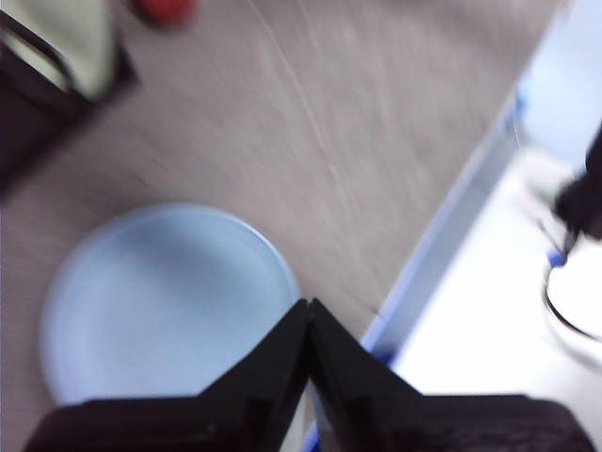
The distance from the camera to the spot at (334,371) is 87 mm.
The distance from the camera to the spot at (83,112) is 424 mm.
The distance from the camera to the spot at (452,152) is 435 mm.
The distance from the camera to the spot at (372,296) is 376 mm.
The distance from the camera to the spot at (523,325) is 426 mm.
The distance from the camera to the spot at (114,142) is 414 mm.
